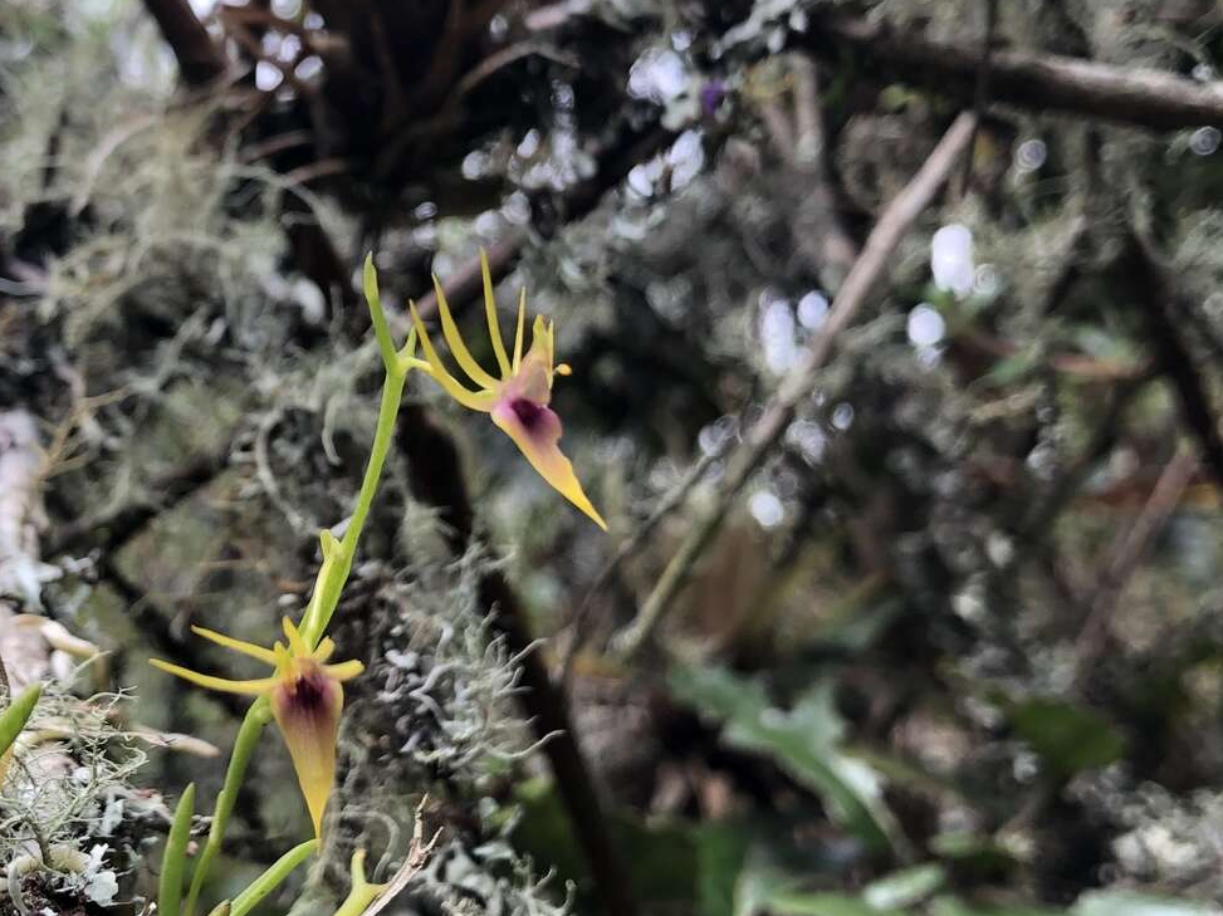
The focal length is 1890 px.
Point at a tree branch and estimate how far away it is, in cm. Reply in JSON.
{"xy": [796, 385], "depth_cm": 58.5}
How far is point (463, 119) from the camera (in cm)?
55.3
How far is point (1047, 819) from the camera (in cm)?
69.1
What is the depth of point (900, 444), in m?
0.716
